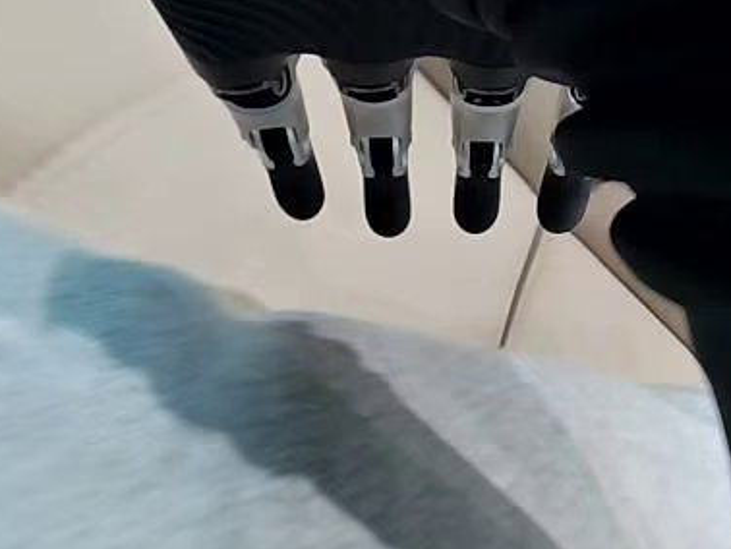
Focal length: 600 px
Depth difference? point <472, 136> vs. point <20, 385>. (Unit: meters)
0.034 m
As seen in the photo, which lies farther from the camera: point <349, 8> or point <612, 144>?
point <349, 8>
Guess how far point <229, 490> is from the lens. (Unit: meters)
0.124 m
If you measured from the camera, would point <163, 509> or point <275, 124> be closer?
point <163, 509>
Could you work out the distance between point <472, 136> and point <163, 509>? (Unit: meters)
0.116 m
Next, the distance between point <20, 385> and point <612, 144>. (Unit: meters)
0.122 m
